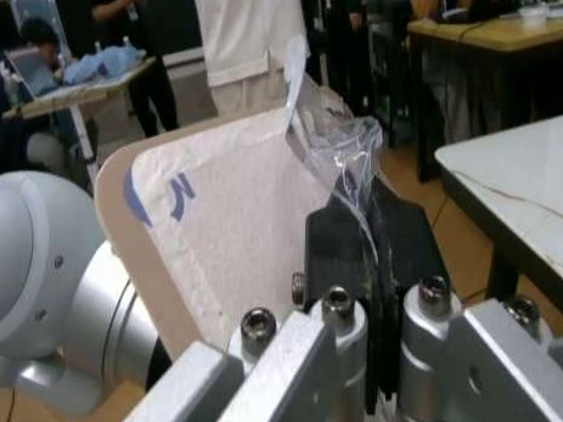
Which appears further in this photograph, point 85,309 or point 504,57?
point 504,57

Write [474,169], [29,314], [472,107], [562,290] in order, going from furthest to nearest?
[472,107]
[474,169]
[562,290]
[29,314]

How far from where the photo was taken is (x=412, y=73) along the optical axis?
229.8 centimetres

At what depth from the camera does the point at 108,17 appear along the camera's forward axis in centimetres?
297.1

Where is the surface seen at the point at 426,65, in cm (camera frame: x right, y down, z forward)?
(87.1, -65.7, 227.2)

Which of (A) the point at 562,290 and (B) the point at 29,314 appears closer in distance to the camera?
(B) the point at 29,314

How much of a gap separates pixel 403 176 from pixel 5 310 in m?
2.53

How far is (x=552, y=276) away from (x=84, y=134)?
257.0 cm

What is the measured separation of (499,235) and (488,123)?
1.94 meters

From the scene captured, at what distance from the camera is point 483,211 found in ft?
1.66

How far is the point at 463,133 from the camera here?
225.9 cm

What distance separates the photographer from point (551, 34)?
1312 mm

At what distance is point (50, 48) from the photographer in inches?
110.79

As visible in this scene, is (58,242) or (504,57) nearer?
(58,242)

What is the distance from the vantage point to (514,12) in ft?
5.88

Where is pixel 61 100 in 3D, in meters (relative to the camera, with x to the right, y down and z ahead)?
(-1.245, -0.475, 2.328)

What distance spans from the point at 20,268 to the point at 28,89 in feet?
8.86

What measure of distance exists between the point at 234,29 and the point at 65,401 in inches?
38.88

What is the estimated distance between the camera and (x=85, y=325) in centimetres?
26.8

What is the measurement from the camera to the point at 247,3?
1124mm

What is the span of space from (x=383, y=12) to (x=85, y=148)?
224.3 cm

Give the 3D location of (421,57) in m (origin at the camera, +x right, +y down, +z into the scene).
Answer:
(0.840, -0.689, 2.270)

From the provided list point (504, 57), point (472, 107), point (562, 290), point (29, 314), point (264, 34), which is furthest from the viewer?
point (472, 107)
